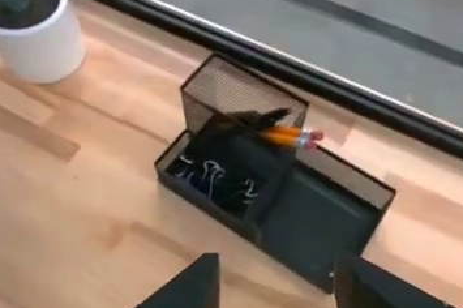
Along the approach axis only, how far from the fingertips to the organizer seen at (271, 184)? About 29.6 centimeters
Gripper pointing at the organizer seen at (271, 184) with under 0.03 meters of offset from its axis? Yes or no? No
